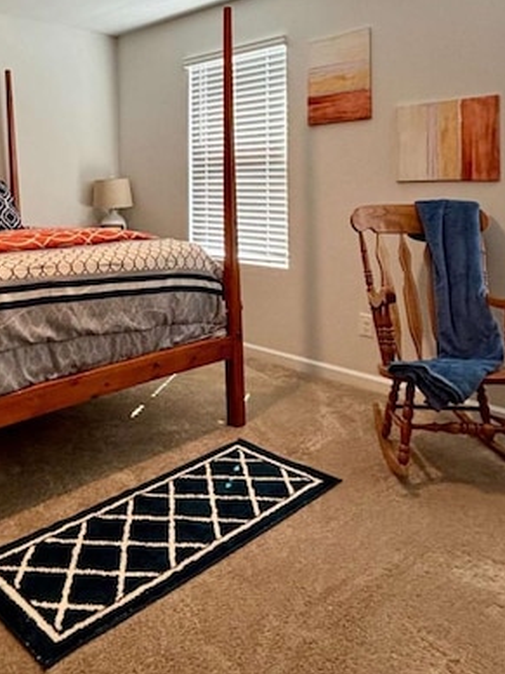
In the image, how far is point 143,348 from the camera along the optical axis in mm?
2519

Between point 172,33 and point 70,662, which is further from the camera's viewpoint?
point 172,33

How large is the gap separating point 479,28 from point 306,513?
2.30 metres

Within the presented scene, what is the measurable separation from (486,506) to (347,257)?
150 centimetres

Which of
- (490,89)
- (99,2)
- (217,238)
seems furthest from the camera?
(217,238)

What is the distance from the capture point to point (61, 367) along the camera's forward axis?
2.21 m

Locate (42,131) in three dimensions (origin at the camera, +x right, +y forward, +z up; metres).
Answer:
(-1.57, 4.15, 1.54)

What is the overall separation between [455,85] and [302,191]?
3.41ft

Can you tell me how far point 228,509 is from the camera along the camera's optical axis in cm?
232

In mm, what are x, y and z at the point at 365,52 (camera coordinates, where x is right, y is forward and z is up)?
(625, 3208, 1568)

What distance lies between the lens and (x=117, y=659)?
1.64 m

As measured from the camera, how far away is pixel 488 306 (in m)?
2.86

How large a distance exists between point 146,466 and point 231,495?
1.30 feet

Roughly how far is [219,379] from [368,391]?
0.82 m

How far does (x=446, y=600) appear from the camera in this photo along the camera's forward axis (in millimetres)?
1979

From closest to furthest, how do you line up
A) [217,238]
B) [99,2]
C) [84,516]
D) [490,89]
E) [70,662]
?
1. [70,662]
2. [84,516]
3. [490,89]
4. [99,2]
5. [217,238]

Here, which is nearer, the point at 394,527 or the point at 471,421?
the point at 394,527

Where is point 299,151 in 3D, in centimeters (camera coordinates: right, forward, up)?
(28, 363, 114)

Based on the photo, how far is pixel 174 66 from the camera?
4.15 m

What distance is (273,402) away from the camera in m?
3.36

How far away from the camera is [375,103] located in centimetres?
325

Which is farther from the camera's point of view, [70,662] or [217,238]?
[217,238]

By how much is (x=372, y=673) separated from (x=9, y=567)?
1.01 meters
